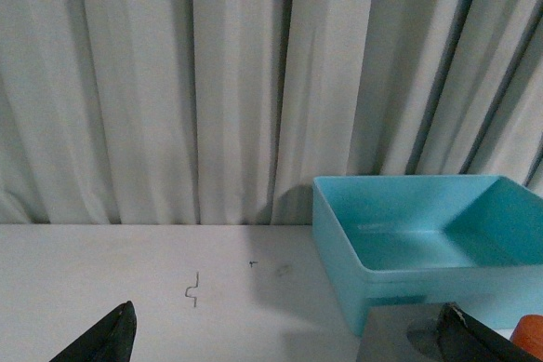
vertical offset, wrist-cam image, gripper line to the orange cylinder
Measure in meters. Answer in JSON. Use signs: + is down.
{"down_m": 0.176}

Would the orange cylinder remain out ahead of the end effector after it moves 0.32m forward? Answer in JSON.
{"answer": false}

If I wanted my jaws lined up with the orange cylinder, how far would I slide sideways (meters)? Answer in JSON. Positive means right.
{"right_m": 0.243}

